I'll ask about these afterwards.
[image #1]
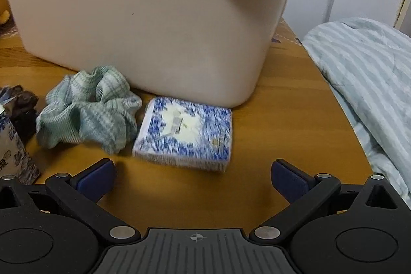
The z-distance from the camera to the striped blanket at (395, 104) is 0.24 m.
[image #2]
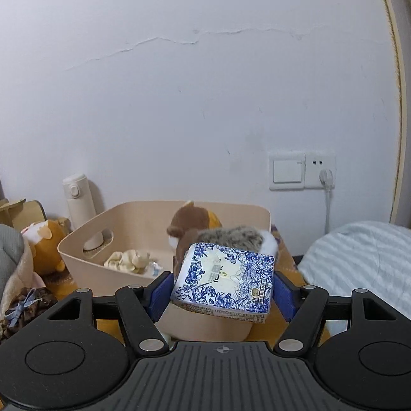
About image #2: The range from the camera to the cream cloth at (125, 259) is 0.40 m.
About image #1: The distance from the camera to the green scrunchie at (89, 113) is 0.14 m.
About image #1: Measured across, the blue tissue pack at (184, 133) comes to 0.06 m.
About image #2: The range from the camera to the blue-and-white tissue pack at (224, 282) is 0.13 m.
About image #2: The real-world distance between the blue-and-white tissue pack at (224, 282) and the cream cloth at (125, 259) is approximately 0.32 m.
